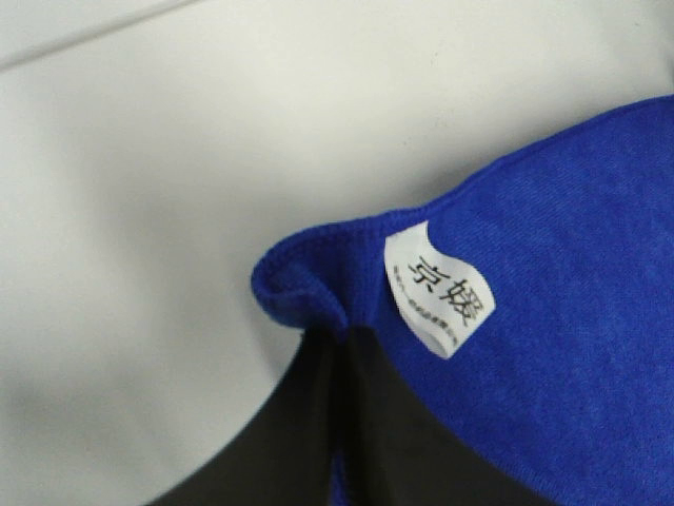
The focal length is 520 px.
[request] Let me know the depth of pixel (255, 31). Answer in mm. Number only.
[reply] 222
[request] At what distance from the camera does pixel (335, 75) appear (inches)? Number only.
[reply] 9.0
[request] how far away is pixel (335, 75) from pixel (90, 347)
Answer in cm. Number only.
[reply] 14.5
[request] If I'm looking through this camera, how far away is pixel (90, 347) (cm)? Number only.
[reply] 18.2
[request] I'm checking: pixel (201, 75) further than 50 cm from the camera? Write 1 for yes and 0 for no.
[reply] 0
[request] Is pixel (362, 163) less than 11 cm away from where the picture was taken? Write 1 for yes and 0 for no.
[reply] 0
